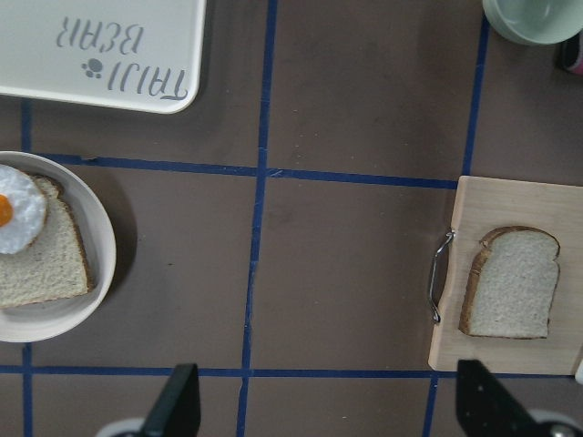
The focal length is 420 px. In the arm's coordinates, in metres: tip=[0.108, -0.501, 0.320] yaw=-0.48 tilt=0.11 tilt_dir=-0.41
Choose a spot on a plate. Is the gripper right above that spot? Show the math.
Plate: at (33, 322)
Where the gripper would land: (272, 241)
Gap right in the picture ≈ -0.259 m
Gap up in the picture ≈ -0.076 m
Picture right, in the arm's axes = (cos(yaw), sin(yaw)) = (cos(-0.48), sin(-0.48)) = (0.887, -0.462)
Picture up, in the arm's axes = (-sin(yaw), cos(yaw)) = (0.462, 0.887)
Move = gap right × picture right + gap up × picture up = -0.259 × (0.887, -0.462) + (-0.076) × (0.462, 0.887) = (-0.265, 0.052) m
New position = tip + move = (0.108, -0.501) + (-0.265, 0.052) = (-0.157, -0.449) m
Length of the move = √((-0.265)² + 0.052²) = 0.270 m
Lined up (within 0.02 m)? 0.270 ≥ 0.02, so no
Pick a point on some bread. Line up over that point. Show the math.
Bread: at (513, 278)
Where the gripper would land: (272, 241)
Gap right in the picture ≈ 0.275 m
Gap up in the picture ≈ -0.051 m
Picture right, in the arm's axes = (cos(yaw), sin(yaw)) = (cos(-0.48), sin(-0.48)) = (0.887, -0.462)
Picture up, in the arm's axes = (-sin(yaw), cos(yaw)) = (0.462, 0.887)
Move = gap right × picture right + gap up × picture up = 0.275 × (0.887, -0.462) + (-0.051) × (0.462, 0.887) = (0.220, -0.172) m
New position = tip + move = (0.108, -0.501) + (0.220, -0.172) = (0.328, -0.673) m
Length of the move = √(0.220² + (-0.172)²) = 0.279 m
Lined up already (within 0.02 m)? 0.279 ≥ 0.02, so no
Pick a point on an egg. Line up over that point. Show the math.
Egg: at (23, 202)
Where the gripper would land: (272, 241)
Gap right in the picture ≈ -0.248 m
Gap up in the picture ≈ 0.054 m
Picture right, in the arm's axes = (cos(yaw), sin(yaw)) = (cos(-0.48), sin(-0.48)) = (0.887, -0.462)
Picture up, in the arm's axes = (-sin(yaw), cos(yaw)) = (0.462, 0.887)
Move = gap right × picture right + gap up × picture up = -0.248 × (0.887, -0.462) + 0.054 × (0.462, 0.887) = (-0.195, 0.162) m
New position = tip + move = (0.108, -0.501) + (-0.195, 0.162) = (-0.087, -0.339) m
Length of the move = √((-0.195)² + 0.162²) = 0.254 m
Lined up already (within 0.02 m)? 0.254 ≥ 0.02, so no
